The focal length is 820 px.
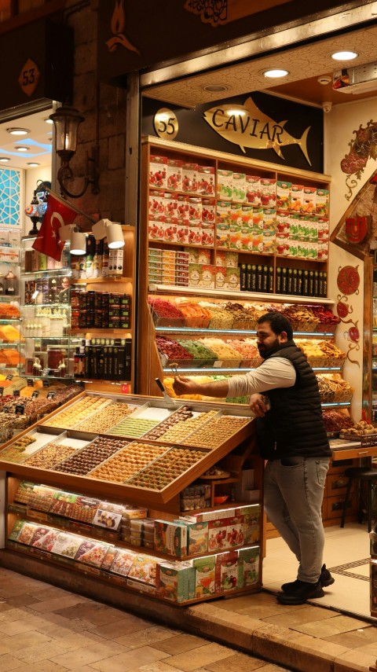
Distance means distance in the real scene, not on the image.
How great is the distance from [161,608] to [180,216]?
384cm

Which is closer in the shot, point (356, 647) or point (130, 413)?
point (356, 647)

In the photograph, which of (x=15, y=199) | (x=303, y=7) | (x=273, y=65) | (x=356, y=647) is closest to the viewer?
(x=356, y=647)

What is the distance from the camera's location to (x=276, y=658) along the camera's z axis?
4555 millimetres

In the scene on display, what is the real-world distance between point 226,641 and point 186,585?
0.42m

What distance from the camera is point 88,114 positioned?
796cm

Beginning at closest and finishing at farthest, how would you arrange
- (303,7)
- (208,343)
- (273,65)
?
(303,7), (273,65), (208,343)

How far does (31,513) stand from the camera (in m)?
6.44

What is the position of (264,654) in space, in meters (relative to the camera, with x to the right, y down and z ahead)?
(0.43, 1.79, 4.62)

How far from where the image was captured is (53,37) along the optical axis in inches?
314

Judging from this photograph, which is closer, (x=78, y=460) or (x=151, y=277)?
(x=78, y=460)

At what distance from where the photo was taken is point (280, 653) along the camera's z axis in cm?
452

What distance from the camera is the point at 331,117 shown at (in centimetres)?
923

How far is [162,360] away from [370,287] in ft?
9.31

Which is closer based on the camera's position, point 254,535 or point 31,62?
point 254,535

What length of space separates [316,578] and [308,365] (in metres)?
1.36

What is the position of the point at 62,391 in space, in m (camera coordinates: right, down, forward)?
(-1.15, 0.51, 7.49)

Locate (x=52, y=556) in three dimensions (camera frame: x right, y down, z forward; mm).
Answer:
(-1014, 1642, 6109)

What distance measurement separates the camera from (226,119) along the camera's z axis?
8.30 m

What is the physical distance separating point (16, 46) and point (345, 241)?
4.03 meters

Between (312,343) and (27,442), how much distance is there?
3415 millimetres

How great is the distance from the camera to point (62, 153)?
771 centimetres

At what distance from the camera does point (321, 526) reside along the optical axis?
5277 millimetres
